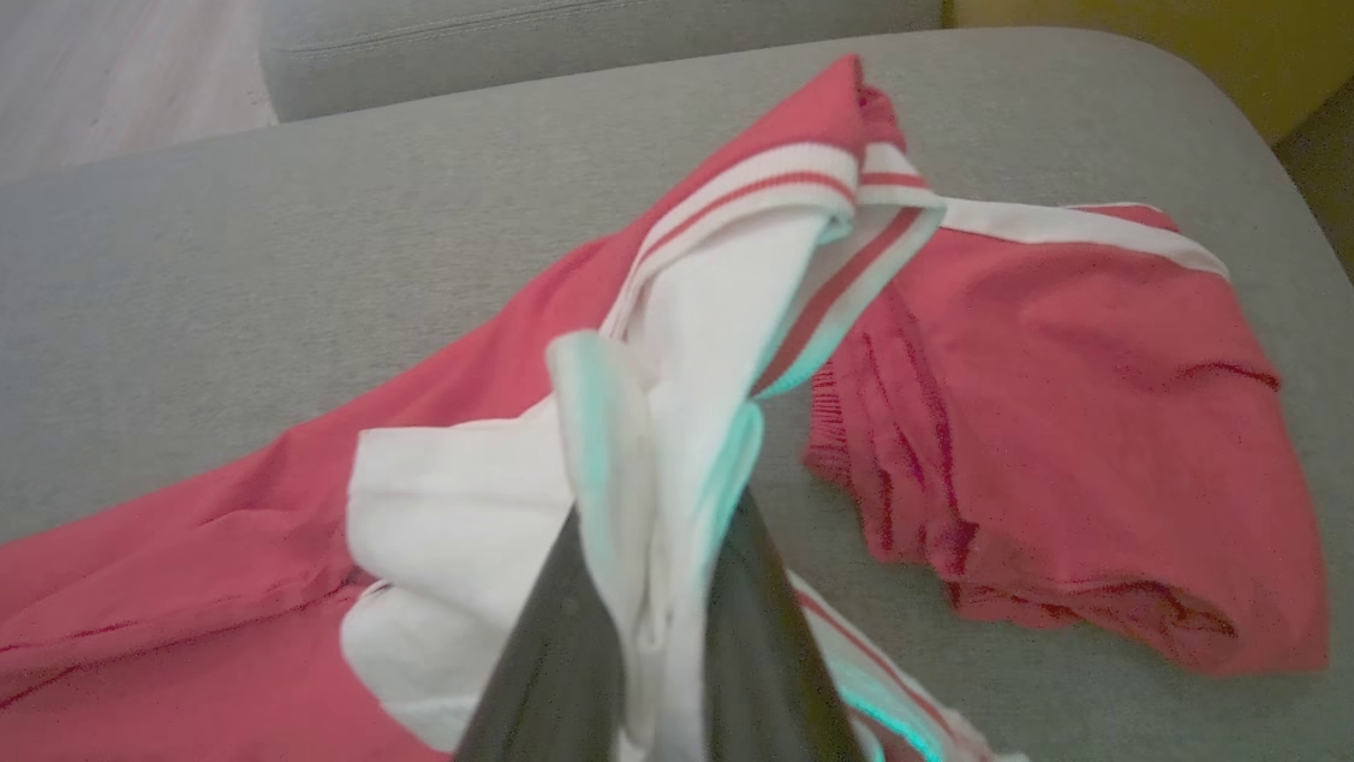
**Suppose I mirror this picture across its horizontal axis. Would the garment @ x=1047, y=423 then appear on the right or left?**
right

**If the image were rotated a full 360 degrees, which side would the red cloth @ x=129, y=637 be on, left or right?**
left

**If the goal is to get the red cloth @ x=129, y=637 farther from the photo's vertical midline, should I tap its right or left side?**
right

